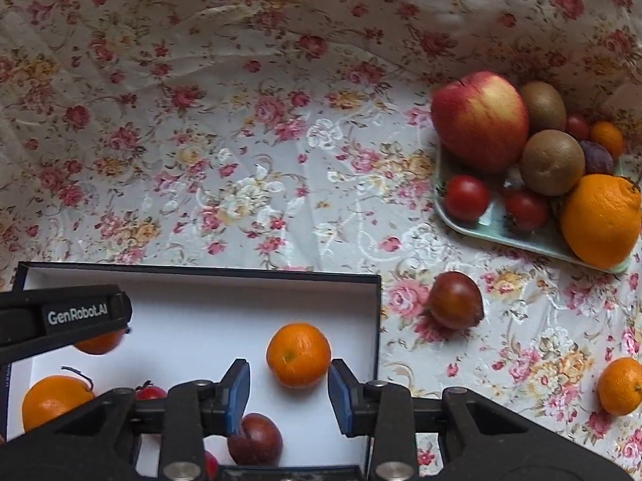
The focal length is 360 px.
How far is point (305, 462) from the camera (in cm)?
21.7
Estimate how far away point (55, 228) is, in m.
0.328
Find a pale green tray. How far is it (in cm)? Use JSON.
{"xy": [546, 240], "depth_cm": 22.0}
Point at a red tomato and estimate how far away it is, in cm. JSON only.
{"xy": [465, 200], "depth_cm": 22.3}
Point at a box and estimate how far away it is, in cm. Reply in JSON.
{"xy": [195, 319], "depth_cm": 25.9}
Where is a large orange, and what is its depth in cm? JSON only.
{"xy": [298, 351], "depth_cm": 20.9}
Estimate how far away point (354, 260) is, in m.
0.253
